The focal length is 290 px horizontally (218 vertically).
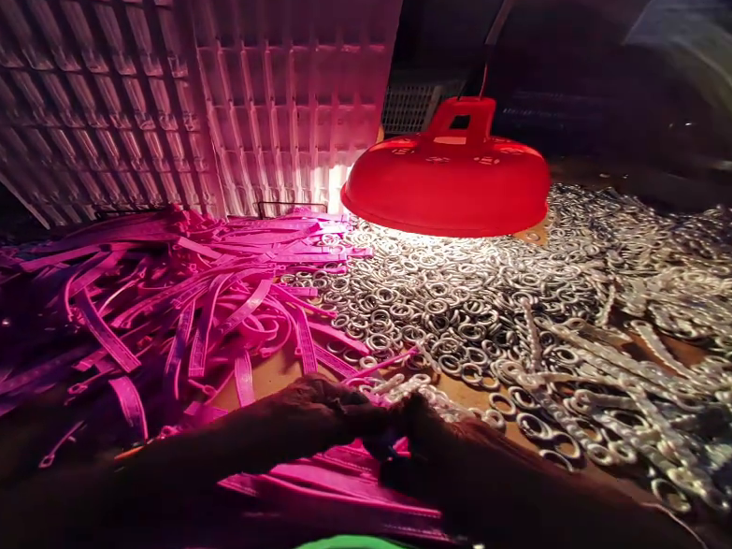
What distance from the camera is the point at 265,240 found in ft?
1.758

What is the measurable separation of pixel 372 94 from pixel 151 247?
0.530 meters

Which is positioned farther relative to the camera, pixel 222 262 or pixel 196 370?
pixel 222 262

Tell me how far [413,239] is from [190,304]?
1.320 feet

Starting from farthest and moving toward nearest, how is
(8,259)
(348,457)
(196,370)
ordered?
(8,259) → (196,370) → (348,457)

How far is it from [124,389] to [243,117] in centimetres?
54.5

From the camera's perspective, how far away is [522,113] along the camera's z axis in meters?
2.203

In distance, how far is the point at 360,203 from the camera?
37.8 centimetres

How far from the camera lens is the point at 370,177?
0.364 m

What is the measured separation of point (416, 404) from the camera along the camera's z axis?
0.220 metres

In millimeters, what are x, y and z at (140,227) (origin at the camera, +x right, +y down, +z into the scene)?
(-450, -124, 499)

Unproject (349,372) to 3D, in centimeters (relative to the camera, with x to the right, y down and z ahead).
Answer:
(-2.6, 17.2, 39.9)

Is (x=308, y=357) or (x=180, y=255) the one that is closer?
(x=308, y=357)

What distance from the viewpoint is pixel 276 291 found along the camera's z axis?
0.475 metres

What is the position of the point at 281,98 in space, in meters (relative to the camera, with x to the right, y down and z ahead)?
(-0.129, -0.357, 0.409)

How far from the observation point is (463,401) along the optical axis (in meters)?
0.403

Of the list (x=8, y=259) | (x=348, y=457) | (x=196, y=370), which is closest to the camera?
(x=348, y=457)

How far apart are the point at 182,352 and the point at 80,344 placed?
165mm

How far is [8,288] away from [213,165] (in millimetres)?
437

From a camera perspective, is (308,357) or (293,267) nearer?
(308,357)

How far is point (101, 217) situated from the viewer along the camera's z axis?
50.0 cm

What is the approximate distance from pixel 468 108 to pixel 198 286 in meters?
0.462

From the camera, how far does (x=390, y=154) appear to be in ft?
1.186
